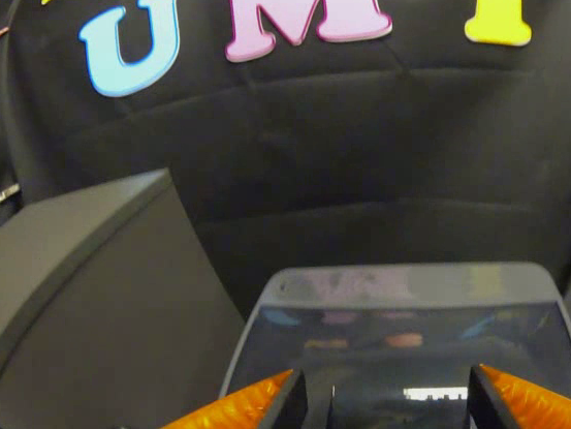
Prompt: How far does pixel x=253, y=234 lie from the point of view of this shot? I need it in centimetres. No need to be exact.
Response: about 95 centimetres

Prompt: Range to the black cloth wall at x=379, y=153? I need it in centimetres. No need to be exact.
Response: about 74 centimetres

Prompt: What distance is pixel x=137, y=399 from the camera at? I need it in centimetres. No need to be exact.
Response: about 25 centimetres

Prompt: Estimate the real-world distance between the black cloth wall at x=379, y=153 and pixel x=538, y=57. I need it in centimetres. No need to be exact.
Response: about 47 centimetres

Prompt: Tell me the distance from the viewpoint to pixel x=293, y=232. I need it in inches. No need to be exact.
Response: about 36 inches

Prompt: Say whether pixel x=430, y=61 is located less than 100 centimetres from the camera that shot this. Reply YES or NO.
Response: YES

